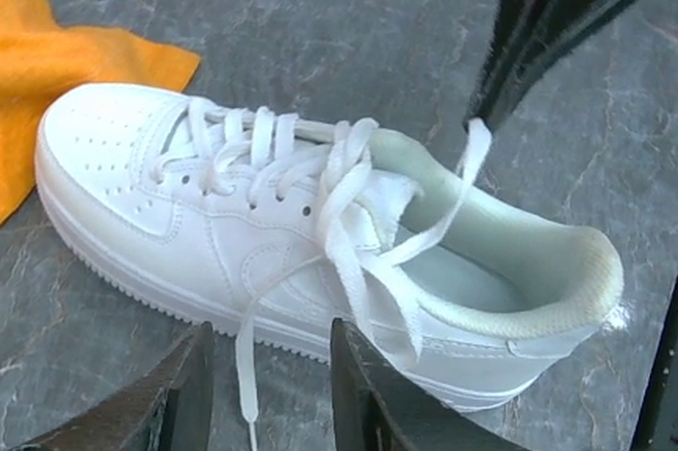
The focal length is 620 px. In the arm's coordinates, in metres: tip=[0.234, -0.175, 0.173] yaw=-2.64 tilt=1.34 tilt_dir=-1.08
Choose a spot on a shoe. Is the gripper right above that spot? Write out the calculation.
Shoe: pixel (240, 218)
Spot straight below the gripper: (260, 449)
Error right in the picture: about -0.011 m
Error up in the picture: about 0.082 m
Picture right, in the arm's axes = (cos(yaw), sin(yaw)) = (cos(-2.64), sin(-2.64)) = (-0.877, -0.481)
Picture up, in the arm's axes = (-sin(yaw), cos(yaw)) = (0.481, -0.877)
Move = error right * picture right + error up * picture up = -0.011 * (-0.877, -0.481) + 0.082 * (0.481, -0.877) = (0.049, -0.067) m
Target = tip + move = (0.234, -0.175) + (0.049, -0.067) = (0.283, -0.242) m
Distance to move = sqrt(0.049^2 + (-0.067)^2) = 0.083 m
Lined up (within 0.02 m)? 0.083 >= 0.02, so no
